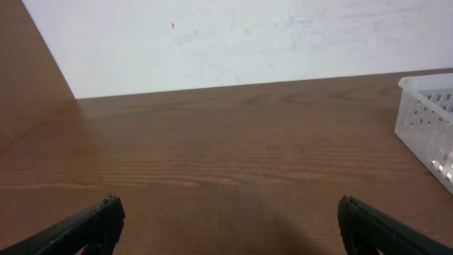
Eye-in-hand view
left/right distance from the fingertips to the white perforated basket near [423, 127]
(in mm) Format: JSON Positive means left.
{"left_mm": -255}

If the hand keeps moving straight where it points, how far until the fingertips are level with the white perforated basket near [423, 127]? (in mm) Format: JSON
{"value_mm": 196}

